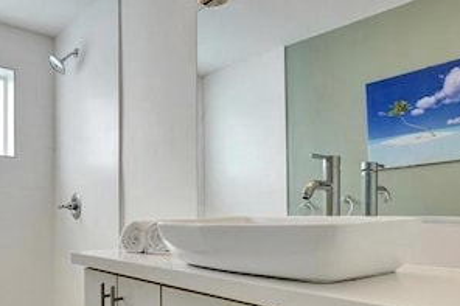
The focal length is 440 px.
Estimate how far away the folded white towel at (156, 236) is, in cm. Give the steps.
Endpoints: (158, 221), (158, 253)
True size ≈ 11.3 cm
Size in the image = 253 − 221 = 32 px
Depth = focal length × true size / size in the image = 440 × 11.3 / 32 = 155.4 cm
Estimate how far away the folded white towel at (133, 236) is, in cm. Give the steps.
Endpoints: (135, 220), (135, 253)
True size ≈ 11.7 cm
Size in the image = 253 − 220 = 33 px
Depth = focal length × true size / size in the image = 440 × 11.7 / 33 = 156.0 cm
